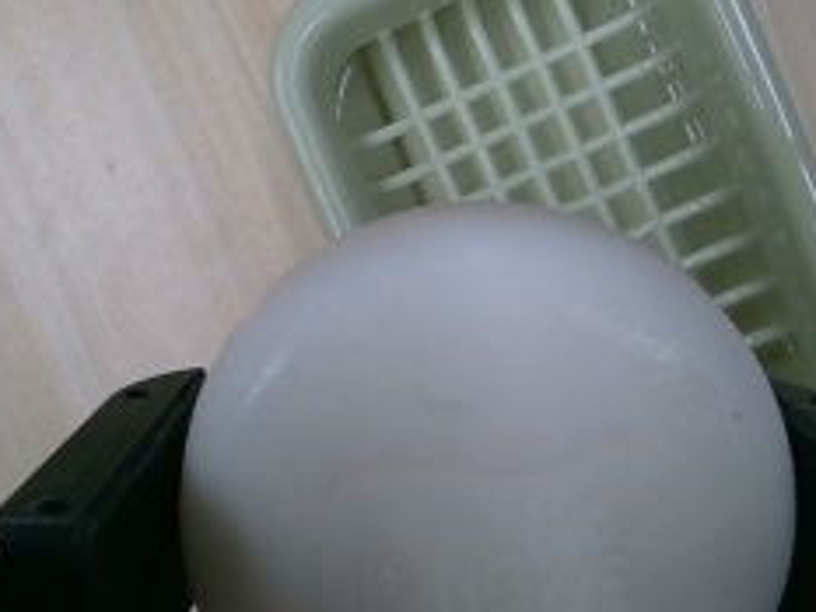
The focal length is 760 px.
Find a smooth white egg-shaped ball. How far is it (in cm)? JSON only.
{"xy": [488, 498], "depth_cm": 6.9}
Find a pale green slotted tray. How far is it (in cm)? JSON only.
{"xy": [513, 71], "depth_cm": 14.9}
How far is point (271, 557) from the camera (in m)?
0.073
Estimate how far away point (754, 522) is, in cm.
7.2
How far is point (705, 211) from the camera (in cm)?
15.0
